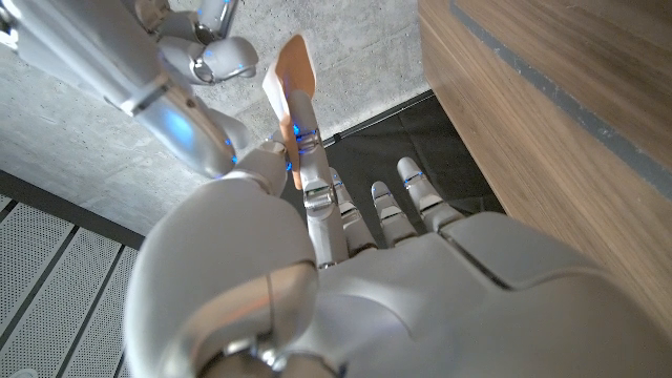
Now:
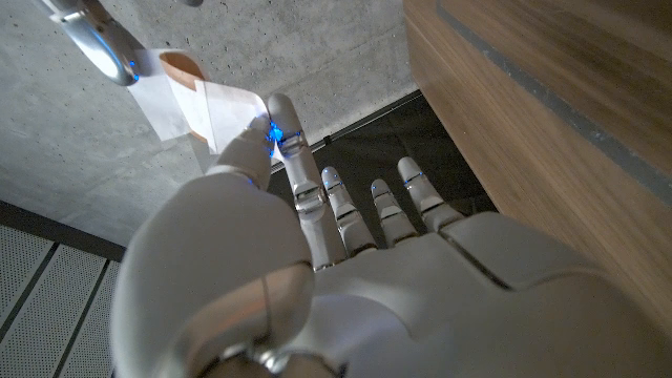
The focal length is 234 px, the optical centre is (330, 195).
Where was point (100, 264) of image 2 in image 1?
[115, 248]
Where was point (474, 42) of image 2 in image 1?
[485, 40]
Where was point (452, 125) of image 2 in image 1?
[462, 125]
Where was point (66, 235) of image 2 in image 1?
[86, 219]
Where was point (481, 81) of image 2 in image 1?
[491, 79]
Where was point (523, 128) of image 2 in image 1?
[532, 126]
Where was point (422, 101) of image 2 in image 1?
[434, 101]
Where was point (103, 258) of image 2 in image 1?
[118, 243]
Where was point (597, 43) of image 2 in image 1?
[606, 38]
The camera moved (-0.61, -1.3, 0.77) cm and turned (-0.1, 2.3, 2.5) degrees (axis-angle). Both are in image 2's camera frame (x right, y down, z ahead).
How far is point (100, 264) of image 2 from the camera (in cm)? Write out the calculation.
Same point in image 1: (115, 248)
Lens distortion: small
Without the rotation = (115, 248) rotated by (0.1, -2.3, -2.5) degrees = (100, 260)
Parallax in y = 260 - 264 = -4 px, too small to triangulate
Estimated depth ≈ 107.6 cm
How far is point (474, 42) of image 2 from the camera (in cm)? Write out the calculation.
Same point in image 1: (485, 40)
Lens distortion: small, but non-square pixels can throw off triangulation
Estimated depth ≈ 34.6 cm
